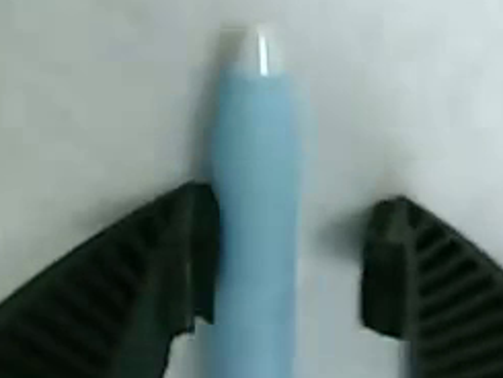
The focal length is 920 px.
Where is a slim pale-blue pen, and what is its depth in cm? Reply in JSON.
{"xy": [253, 220], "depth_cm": 12.9}
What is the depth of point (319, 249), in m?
0.138
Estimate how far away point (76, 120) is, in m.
0.125
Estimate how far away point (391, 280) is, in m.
0.117
